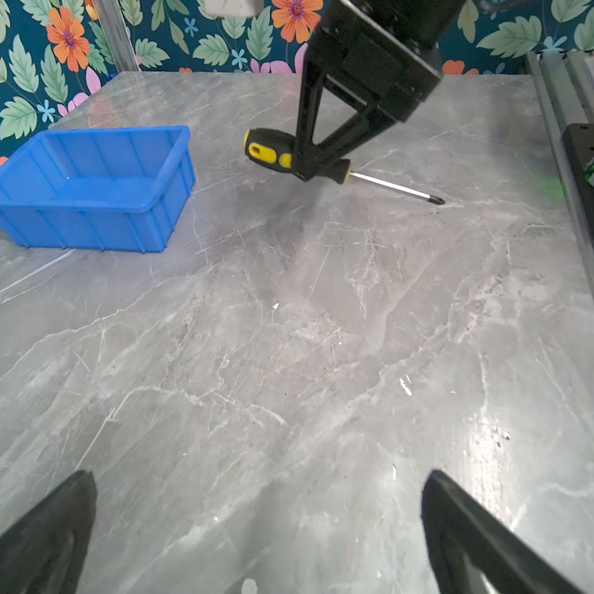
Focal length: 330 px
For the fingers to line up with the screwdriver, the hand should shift 5mm right.
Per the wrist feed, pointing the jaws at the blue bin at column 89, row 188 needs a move up.
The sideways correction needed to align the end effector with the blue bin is 217mm left.
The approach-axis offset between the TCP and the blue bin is 377mm.
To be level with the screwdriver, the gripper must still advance 193mm.
